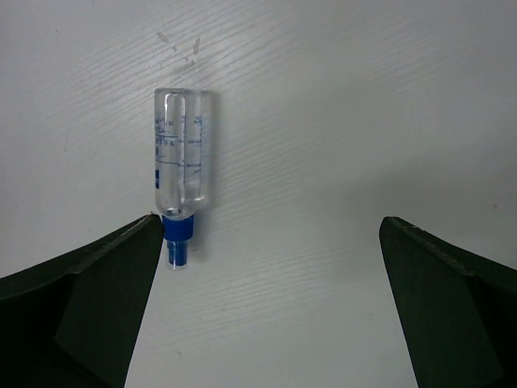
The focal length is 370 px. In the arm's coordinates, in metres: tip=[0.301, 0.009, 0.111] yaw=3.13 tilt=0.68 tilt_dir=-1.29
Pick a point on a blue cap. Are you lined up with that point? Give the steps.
Blue cap: pixel (176, 230)
Where the gripper would land, going straight down: (308, 170)
Offset right in the picture ≈ -0.090 m
Offset up in the picture ≈ -0.043 m
Picture right, in the arm's axes = (cos(yaw), sin(yaw)) = (cos(3.13), sin(3.13)) = (-1.000, 0.012)
Picture up, in the arm's axes = (-sin(yaw), cos(yaw)) = (-0.012, -1.000)
Move = offset right * picture right + offset up * picture up = -0.090 * (-1.000, 0.012) + (-0.043) * (-0.012, -1.000) = (0.091, 0.042) m
Target = tip + move = (0.301, 0.009) + (0.091, 0.042) = (0.392, 0.051) m
Length of the move = sqrt(0.091^2 + 0.042^2) = 0.100 m
Lined up (within 0.02 m)? 0.100 >= 0.02, so no
